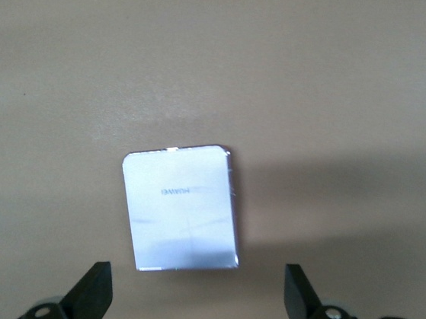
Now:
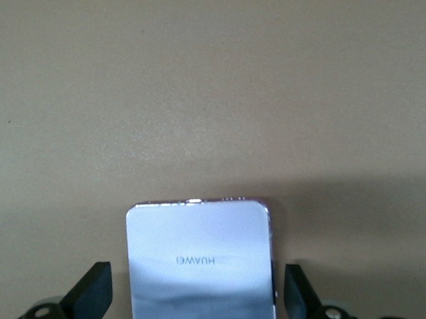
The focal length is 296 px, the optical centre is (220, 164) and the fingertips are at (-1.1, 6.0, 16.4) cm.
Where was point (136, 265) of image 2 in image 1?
[132, 197]
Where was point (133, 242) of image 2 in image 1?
[129, 180]
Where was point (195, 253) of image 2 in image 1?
[175, 186]
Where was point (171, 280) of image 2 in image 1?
[158, 207]
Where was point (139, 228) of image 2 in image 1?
[132, 170]
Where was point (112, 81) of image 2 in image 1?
[106, 59]
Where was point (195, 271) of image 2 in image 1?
[175, 199]
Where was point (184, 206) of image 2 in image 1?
[165, 152]
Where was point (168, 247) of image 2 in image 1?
[155, 183]
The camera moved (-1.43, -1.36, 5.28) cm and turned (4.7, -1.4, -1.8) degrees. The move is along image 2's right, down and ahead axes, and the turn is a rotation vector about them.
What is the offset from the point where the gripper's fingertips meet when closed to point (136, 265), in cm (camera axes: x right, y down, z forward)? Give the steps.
In image 1: (132, 197)
Lens distortion: small
With the camera's turn undone = (132, 197) rotated by (-4.7, 1.4, 1.8) degrees = (137, 219)
Shift in y = 219 - 265 = -46 px
Pixels from centre = 219 - 164 = 55 px
Depth = (focal length * move down - pixels from centre * move ahead) / shift = (296 * (-1.36) - 55 * 5.28) / (-46) = (-402.56 - 290.4) / (-46) = -692.96 / (-46) = 15.1 cm
Right of the camera = (x - centre x) * depth / focal length = (136 - 220) * 15.1 / 296 = -4.3 cm
Down from the camera = (y - centre y) * depth / focal length = (265 - 164) * 15.1 / 296 = 5.2 cm
From the fingertips = (right, down, depth) - fingertips = (-4.3, 5.2, 15.1) - (-1.1, 6.0, 16.4) = (-3.2, -0.8, -1.3) cm
Between the fingers? maybe
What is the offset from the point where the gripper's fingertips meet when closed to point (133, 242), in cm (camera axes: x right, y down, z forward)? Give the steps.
In image 1: (129, 180)
Lens distortion: small
With the camera's turn undone = (129, 180) rotated by (-4.7, 1.4, 1.8) degrees = (135, 202)
Shift in y = 202 - 242 = -40 px
Pixels from centre = 202 - 164 = 38 px
Depth = (focal length * move down - pixels from centre * move ahead) / shift = (296 * (-1.36) - 38 * 5.28) / (-40) = (-402.56 - 200.64) / (-40) = -603.2 / (-40) = 15.1 cm
Right of the camera = (x - centre x) * depth / focal length = (133 - 220) * 15.1 / 296 = -4.4 cm
Down from the camera = (y - centre y) * depth / focal length = (242 - 164) * 15.1 / 296 = 4.0 cm
From the fingertips = (right, down, depth) - fingertips = (-4.4, 4.0, 15.1) - (-1.1, 6.0, 16.4) = (-3.3, -2.0, -1.3) cm
Between the fingers? no
